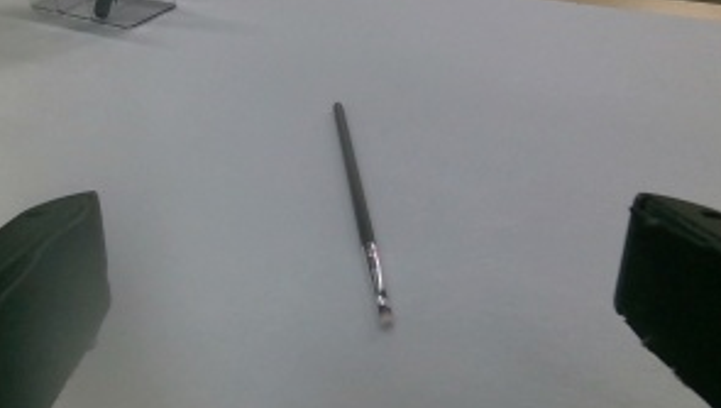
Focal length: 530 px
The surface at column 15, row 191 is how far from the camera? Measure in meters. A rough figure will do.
About 0.24 m
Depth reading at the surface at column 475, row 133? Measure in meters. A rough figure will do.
About 0.28 m
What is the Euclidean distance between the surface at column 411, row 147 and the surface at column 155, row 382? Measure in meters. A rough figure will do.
About 0.16 m
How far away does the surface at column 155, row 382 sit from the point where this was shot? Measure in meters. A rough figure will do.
About 0.17 m
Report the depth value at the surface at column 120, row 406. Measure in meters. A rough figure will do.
About 0.16 m
